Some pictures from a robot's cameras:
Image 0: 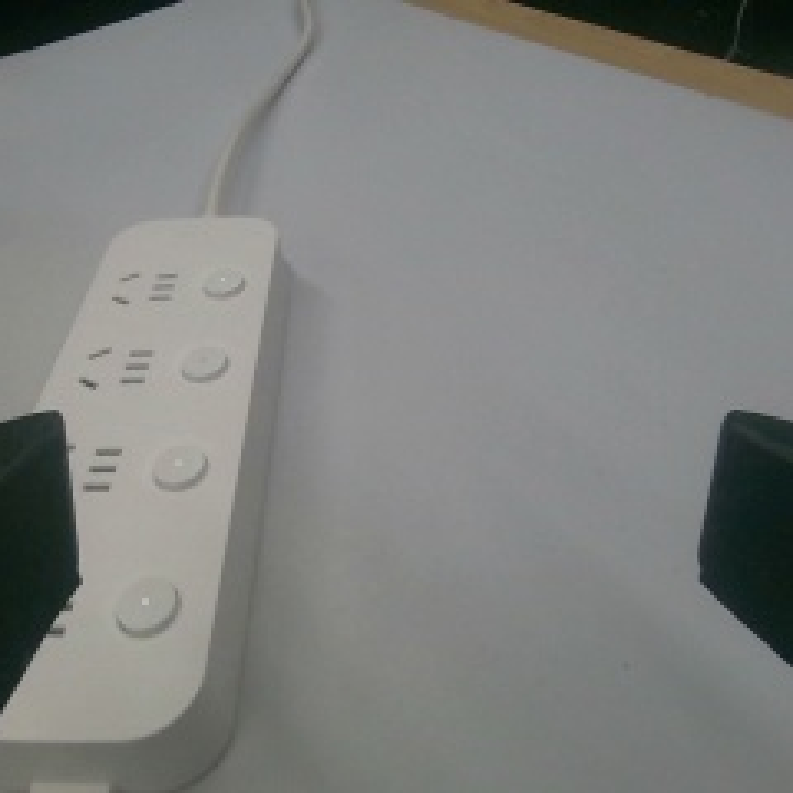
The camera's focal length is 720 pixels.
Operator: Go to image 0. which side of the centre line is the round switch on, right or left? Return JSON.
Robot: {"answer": "left"}
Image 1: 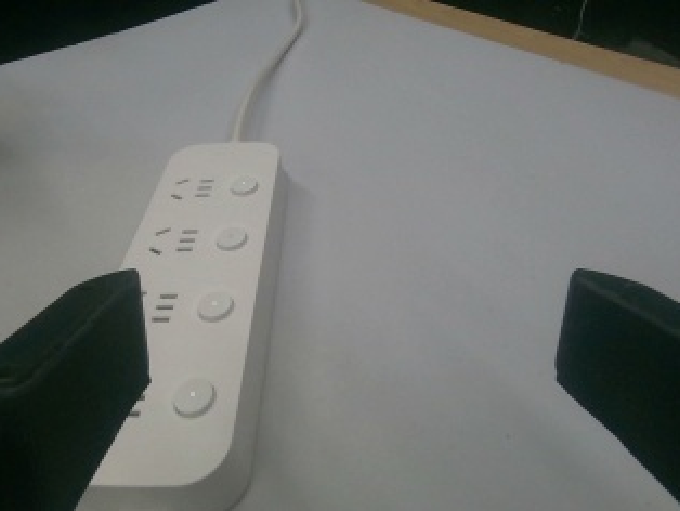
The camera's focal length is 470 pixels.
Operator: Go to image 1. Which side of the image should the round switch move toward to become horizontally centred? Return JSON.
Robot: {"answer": "right"}
